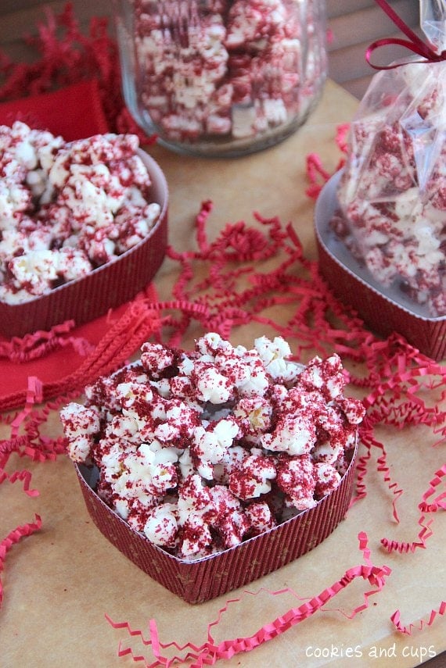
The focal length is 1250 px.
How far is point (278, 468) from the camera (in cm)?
48.6
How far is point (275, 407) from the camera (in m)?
0.505
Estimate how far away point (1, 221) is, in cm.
59.1
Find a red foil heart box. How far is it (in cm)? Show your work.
Location: (227, 560)
Edges: (112, 544), (335, 527)
Size in the image = √((335 − 112)² + (544 − 527)²) = 224 px
Actual size ≈ 8.8 cm
Distance = focal length × actual size / size in the image = 1250 × 8.8 / 224 = 49.1 cm
